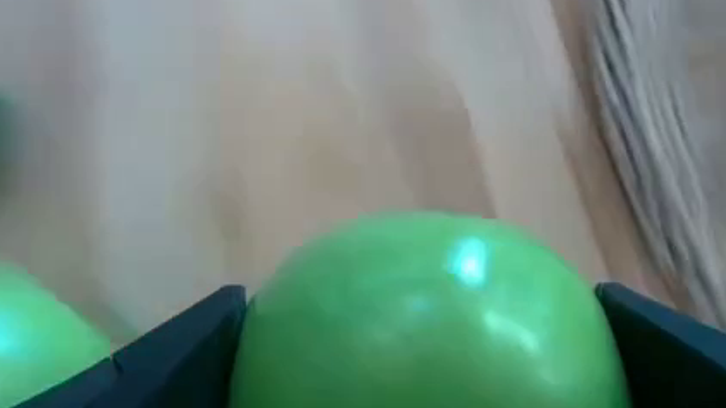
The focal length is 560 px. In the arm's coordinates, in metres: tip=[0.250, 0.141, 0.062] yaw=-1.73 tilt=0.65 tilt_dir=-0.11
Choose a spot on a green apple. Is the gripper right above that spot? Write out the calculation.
Green apple: at (427, 372)
Going straight down, the gripper lands at: (437, 321)
Offset right in the picture ~ -0.003 m
Offset up in the picture ~ -0.011 m
Picture right, in the arm's axes = (cos(yaw), sin(yaw)) = (cos(-1.73), sin(-1.73)) = (-0.159, -0.987)
Picture up, in the arm's axes = (-sin(yaw), cos(yaw)) = (0.987, -0.159)
Move = offset right * picture right + offset up * picture up = -0.003 * (-0.159, -0.987) + (-0.011) * (0.987, -0.159) = (-0.010, 0.005) m
Goal = tip + move = (0.250, 0.141) + (-0.010, 0.005) = (0.240, 0.146) m
Length of the move = sqrt((-0.010)**2 + 0.005**2) = 0.011 m
Lined up (within 0.02 m)? 0.011 < 0.02, so yes
